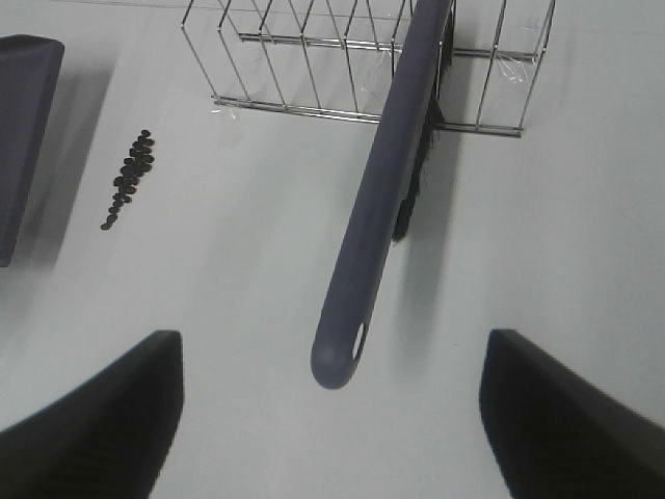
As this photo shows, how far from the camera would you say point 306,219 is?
0.47m

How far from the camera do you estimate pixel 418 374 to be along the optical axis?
415 mm

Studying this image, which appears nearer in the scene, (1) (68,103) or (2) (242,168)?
(2) (242,168)

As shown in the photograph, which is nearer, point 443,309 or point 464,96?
point 443,309

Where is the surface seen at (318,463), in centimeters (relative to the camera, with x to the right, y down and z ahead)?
(-1.1, 18.0, 40.7)

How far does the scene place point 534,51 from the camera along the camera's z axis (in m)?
0.50

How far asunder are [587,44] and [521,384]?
19.00 inches

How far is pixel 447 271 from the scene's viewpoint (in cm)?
43.8

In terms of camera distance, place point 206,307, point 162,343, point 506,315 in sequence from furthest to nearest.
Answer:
1. point 206,307
2. point 506,315
3. point 162,343

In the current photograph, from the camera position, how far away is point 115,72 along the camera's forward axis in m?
0.57

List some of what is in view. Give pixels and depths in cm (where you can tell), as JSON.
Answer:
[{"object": "brush handle", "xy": [374, 218], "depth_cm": 32.7}, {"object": "wire rack", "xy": [313, 62]}]

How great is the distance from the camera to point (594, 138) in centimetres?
45.6

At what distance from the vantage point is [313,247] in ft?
1.52

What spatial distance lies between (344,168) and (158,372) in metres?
0.40

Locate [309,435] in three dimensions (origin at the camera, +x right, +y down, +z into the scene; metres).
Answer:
(-0.019, 0.161, 0.414)

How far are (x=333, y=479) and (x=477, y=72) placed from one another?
381 mm

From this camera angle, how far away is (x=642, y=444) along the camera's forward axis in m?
0.07

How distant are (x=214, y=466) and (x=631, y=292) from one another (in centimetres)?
35.6
